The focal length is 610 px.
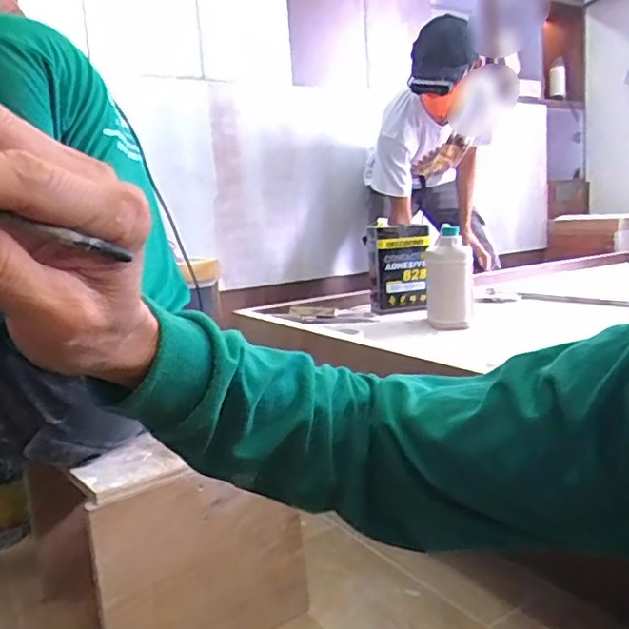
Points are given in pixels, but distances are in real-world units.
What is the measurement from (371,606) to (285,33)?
189.3cm

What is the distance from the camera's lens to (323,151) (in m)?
2.127

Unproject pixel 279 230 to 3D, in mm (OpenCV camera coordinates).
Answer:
(-125, -298, 2157)

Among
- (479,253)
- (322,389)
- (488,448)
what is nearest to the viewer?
(488,448)

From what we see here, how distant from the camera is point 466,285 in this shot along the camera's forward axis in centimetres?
146.1

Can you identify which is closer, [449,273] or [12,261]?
[12,261]

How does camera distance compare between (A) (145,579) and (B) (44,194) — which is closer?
(B) (44,194)

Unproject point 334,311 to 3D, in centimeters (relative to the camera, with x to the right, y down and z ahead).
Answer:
(5.4, -0.8, 165.1)

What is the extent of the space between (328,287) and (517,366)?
1972 mm

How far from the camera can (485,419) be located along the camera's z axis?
0.347m

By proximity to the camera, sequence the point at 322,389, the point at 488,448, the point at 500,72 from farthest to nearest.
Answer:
the point at 500,72, the point at 322,389, the point at 488,448

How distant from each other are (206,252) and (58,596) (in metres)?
1.230

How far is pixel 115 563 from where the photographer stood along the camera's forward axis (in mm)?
809

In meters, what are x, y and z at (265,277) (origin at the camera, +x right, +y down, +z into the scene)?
(-0.179, -0.135, 2.198)

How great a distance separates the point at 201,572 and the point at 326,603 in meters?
0.245

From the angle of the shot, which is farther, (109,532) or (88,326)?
(109,532)

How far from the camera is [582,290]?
2.480m

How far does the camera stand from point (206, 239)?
206.9 cm

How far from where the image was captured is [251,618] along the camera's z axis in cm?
96.3

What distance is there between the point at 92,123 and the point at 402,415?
68.4 cm

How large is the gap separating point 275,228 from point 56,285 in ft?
6.422

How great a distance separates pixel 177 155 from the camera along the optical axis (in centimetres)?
201.7

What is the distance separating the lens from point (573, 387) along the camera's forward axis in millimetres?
313
